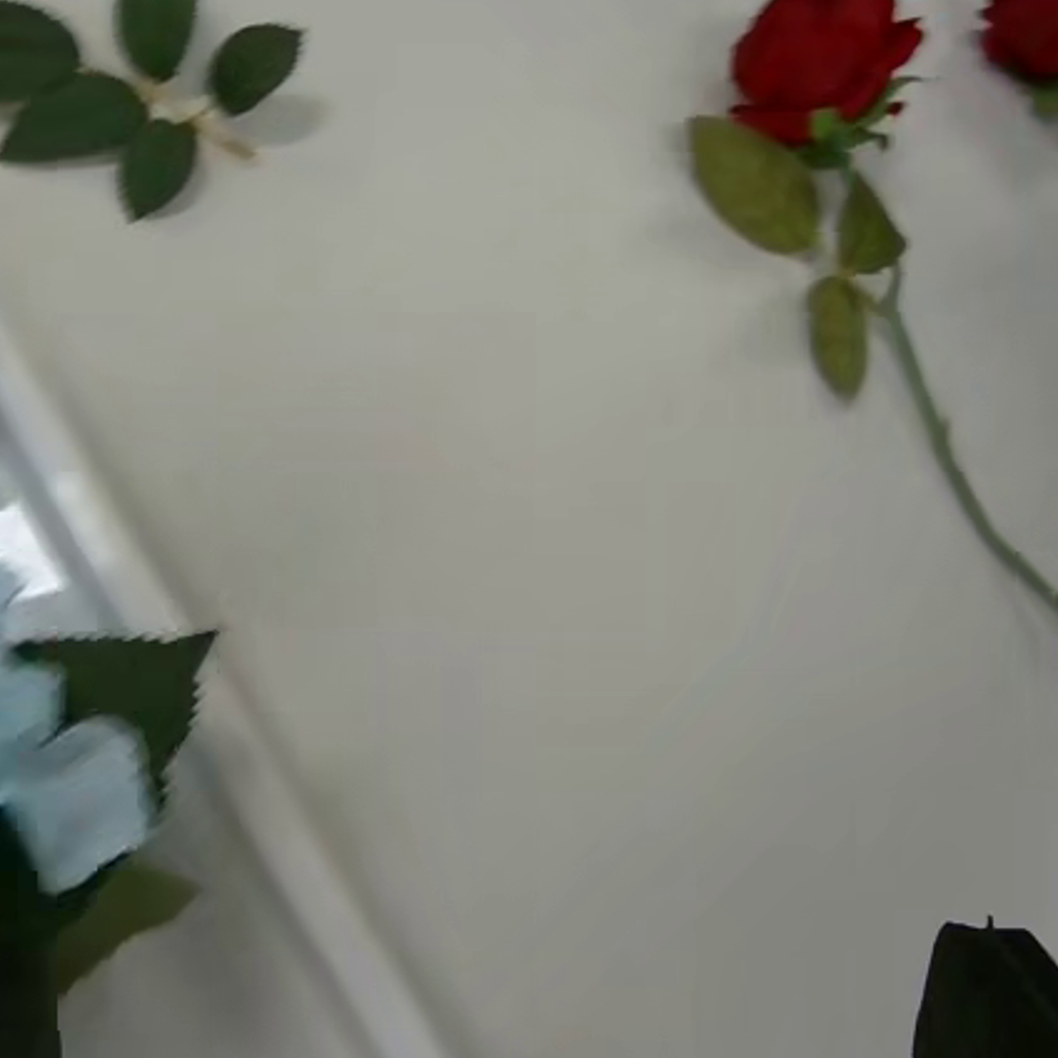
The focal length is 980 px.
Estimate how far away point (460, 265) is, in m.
0.393
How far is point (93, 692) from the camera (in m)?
0.207
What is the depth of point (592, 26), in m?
0.469
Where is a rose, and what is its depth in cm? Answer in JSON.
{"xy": [802, 53], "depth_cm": 40.6}
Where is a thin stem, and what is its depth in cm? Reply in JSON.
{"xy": [939, 435], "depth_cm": 41.9}
